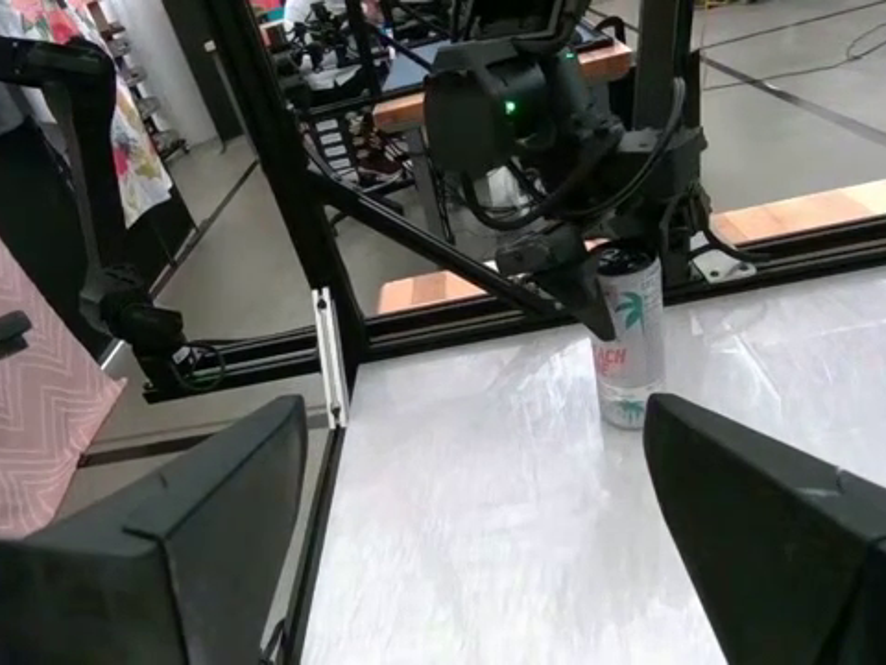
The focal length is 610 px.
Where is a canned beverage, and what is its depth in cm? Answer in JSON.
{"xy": [628, 340], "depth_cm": 47.2}
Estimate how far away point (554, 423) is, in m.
0.56
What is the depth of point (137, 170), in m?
3.43
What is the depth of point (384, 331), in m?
0.76
